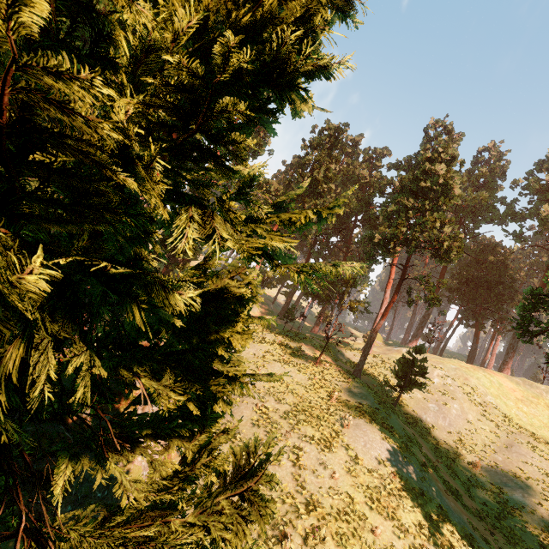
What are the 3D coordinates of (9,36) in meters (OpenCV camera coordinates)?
(-1.10, -0.99, 1.14)

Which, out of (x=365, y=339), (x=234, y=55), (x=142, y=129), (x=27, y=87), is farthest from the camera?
(x=365, y=339)

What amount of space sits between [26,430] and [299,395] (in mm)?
14213

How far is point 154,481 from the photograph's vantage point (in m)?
4.39

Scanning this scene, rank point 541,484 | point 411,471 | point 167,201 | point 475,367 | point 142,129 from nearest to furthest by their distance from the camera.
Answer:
point 142,129, point 167,201, point 411,471, point 541,484, point 475,367

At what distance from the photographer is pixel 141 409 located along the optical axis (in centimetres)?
1212

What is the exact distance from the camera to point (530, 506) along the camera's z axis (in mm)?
18766

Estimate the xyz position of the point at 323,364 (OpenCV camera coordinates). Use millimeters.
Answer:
(4458, 8103, 24812)

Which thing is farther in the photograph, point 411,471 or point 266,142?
point 266,142

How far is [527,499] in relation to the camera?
1925 cm

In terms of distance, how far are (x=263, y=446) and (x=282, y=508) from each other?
8.71 meters

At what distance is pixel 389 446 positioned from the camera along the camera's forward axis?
15680 mm

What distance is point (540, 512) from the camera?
725 inches

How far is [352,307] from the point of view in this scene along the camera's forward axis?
39.0 metres

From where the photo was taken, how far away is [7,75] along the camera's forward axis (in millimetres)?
1206

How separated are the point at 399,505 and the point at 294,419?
6110mm

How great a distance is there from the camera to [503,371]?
3859 centimetres

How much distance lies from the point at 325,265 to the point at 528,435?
1412 inches

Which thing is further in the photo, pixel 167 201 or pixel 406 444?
pixel 406 444

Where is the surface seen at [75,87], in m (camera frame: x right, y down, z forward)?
(-0.90, -0.84, 1.24)

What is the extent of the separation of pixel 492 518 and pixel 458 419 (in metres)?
9.82

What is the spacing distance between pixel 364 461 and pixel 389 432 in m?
3.57

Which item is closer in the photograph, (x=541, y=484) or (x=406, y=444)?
(x=406, y=444)
